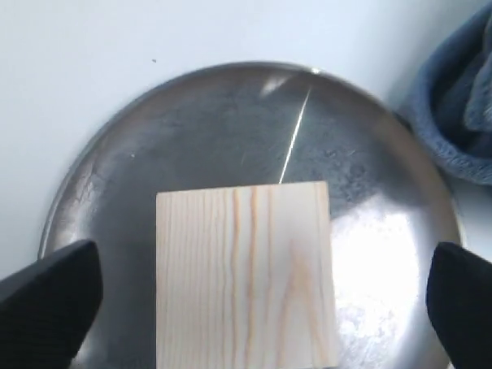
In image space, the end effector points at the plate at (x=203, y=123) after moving up.
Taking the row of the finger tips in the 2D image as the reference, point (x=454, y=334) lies below it.
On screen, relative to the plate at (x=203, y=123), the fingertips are lower.
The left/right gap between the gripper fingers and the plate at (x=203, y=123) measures 3.8 cm to the left.
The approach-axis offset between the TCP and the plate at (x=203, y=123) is 16.7 cm.
